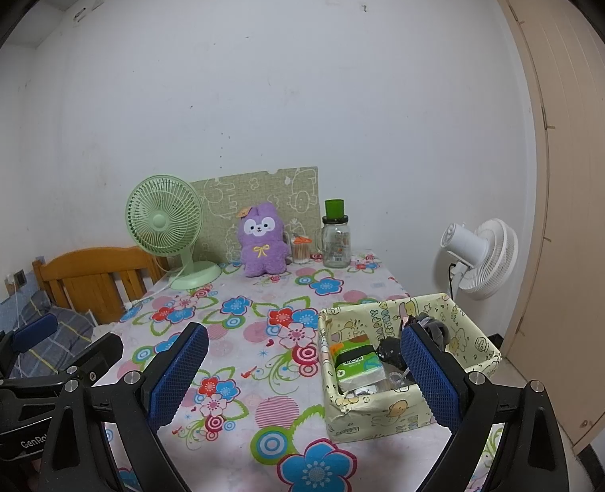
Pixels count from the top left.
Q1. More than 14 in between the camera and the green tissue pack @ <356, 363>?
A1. nope

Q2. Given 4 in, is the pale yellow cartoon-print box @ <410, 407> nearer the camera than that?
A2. nope

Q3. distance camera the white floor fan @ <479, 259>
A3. 25.5 in

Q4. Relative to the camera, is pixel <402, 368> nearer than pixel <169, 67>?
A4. yep

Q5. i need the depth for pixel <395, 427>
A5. 7.7 in

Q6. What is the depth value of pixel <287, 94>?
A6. 26.1 in

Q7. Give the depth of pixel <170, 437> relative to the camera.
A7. 8.3 in

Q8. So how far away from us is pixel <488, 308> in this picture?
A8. 38.0 in

